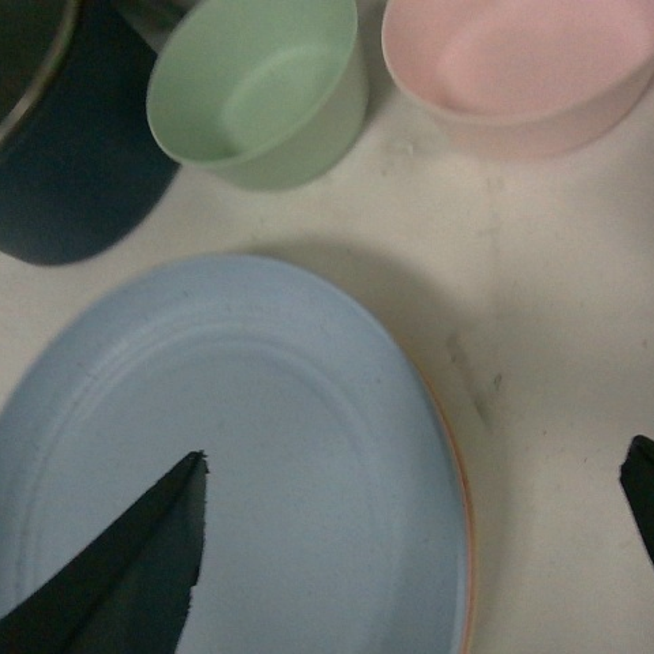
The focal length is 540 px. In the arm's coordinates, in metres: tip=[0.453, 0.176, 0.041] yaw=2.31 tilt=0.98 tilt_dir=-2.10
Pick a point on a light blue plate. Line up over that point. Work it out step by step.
Light blue plate: at (240, 360)
Spot straight below the gripper: (493, 508)
Error right in the image ≈ -0.109 m
Error up in the image ≈ 0.067 m
Image right, in the arm's axes = (cos(yaw), sin(yaw)) = (cos(2.31), sin(2.31)) = (-0.674, 0.739)
Image up, in the arm's axes = (-sin(yaw), cos(yaw)) = (-0.739, -0.674)
Move = error right × image right + error up × image up = -0.109 × (-0.674, 0.739) + 0.067 × (-0.739, -0.674) = (0.024, -0.126) m
New position = tip + move = (0.453, 0.176) + (0.024, -0.126) = (0.477, 0.050) m
Distance to move = √(0.024² + (-0.126)²) = 0.128 m
Lined up before the move (within 0.02 m)? 0.128 ≥ 0.02, so no
